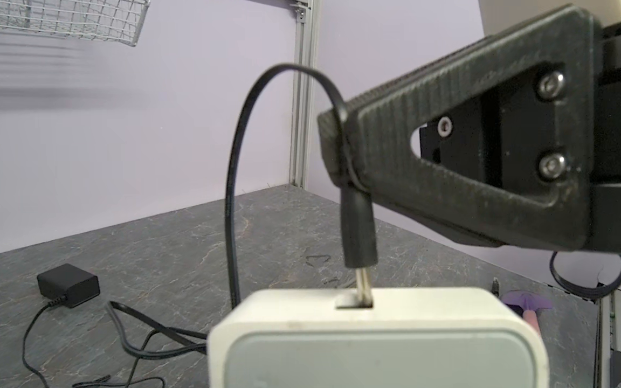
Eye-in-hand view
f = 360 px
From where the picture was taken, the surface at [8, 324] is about 42.4 cm away.
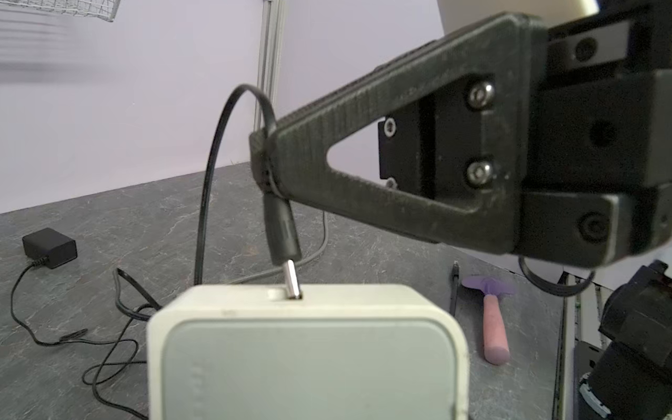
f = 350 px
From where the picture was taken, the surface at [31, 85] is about 48.9 cm away.
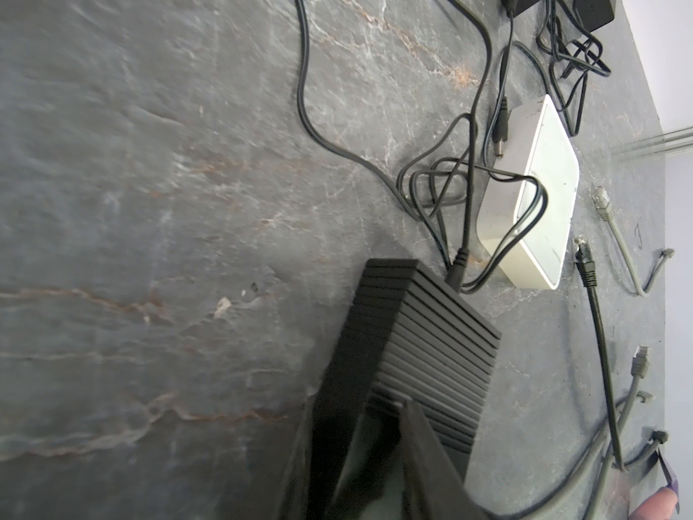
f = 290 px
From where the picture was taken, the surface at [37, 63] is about 6.8 cm away.
